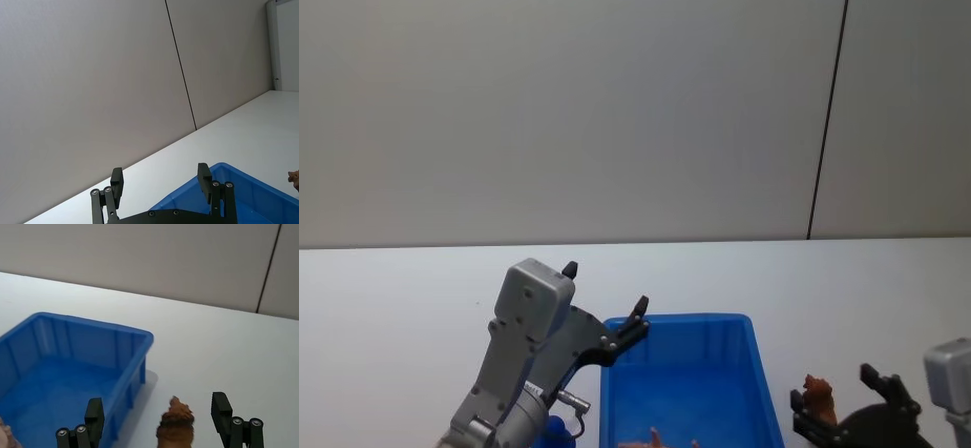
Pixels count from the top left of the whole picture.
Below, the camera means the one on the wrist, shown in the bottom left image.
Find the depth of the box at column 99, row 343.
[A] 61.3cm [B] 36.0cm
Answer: [B] 36.0cm
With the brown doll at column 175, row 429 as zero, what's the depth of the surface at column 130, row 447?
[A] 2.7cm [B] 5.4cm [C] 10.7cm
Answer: [B] 5.4cm
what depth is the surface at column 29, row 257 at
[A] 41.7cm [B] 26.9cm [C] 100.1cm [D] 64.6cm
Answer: [D] 64.6cm
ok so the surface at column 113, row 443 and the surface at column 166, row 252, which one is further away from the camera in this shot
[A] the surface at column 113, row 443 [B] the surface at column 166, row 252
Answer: [B] the surface at column 166, row 252
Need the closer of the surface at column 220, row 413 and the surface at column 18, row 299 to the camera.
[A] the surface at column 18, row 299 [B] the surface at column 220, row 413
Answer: [B] the surface at column 220, row 413
